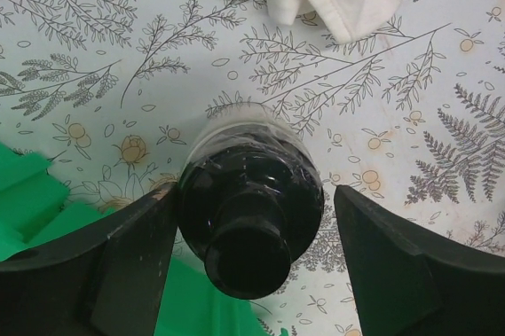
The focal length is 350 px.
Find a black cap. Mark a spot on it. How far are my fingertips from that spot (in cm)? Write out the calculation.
Where the fingertips would meet: pixel (257, 192), depth ≈ 14.9 cm
Black cap: pixel (249, 200), depth ≈ 10.9 cm
Forward = object depth - fingertip depth = 10.9 - 14.9 = -4.0 cm
Right of the fingertips ≈ -0.2 cm
Down from the fingertips ≈ -0.2 cm
Straight-line distance = √(forward² + right² + down²) = √((-4.0)² + (-0.2)² + (-0.2)²) = 4.0 cm
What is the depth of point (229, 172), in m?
0.12
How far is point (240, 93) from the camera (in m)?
0.23
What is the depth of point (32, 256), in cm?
7.3
